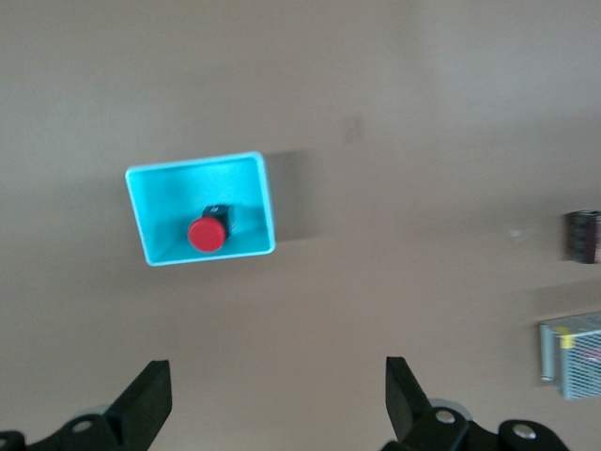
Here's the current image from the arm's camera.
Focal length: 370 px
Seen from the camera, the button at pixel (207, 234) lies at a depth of 0.386 m.
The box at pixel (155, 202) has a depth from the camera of 0.423 m.
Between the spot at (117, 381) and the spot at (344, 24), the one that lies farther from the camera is the spot at (117, 381).
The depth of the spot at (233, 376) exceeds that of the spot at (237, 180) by 0.074 m.
